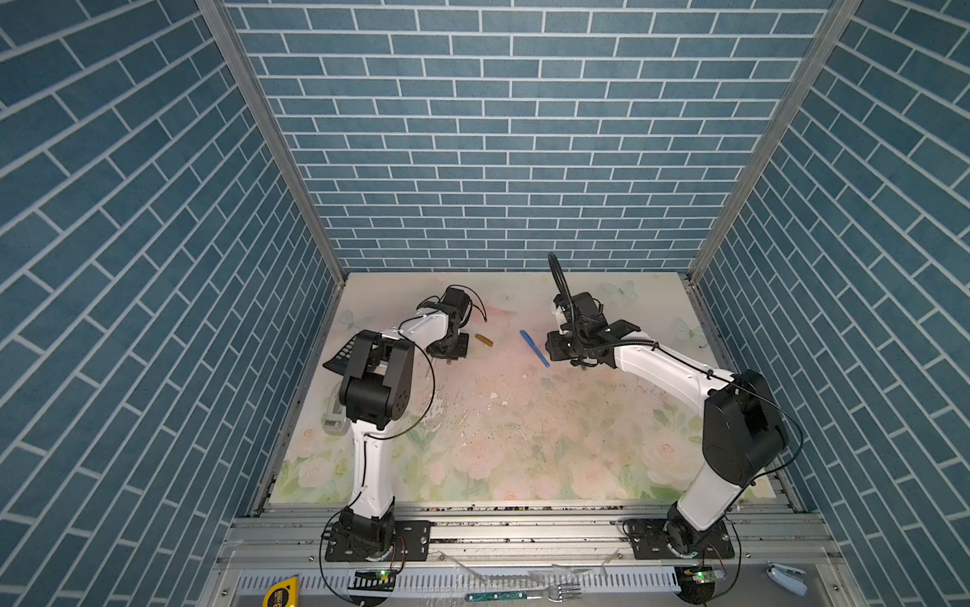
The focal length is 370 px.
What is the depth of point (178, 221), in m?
0.64
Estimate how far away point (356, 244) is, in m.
1.17
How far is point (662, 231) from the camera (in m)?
1.14
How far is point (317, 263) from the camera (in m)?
1.15
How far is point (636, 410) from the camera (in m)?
0.94
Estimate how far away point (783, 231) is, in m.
0.88
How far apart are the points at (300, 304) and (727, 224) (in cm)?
125.5
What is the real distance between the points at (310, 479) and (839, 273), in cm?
119.0
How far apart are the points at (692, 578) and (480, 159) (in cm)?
103.6
